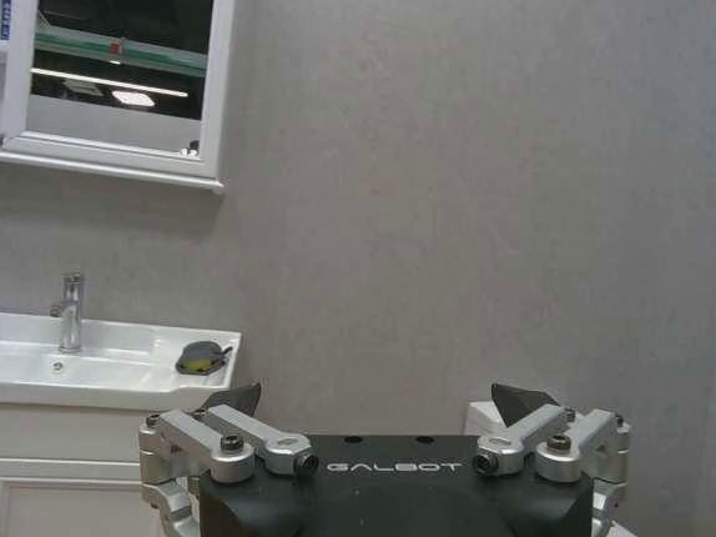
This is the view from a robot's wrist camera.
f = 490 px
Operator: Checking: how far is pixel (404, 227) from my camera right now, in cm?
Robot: 140.4 centimetres or so.
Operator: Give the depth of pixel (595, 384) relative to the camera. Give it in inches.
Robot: Roughly 60.3 inches from the viewpoint.
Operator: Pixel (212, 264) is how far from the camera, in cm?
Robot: It's about 130.3 centimetres away.
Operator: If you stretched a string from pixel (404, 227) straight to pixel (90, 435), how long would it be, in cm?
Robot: Best guess: 92.5 centimetres.
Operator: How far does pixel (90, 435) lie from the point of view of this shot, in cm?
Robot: That's 81.6 centimetres.
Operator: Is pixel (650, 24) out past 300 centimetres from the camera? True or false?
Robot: False.
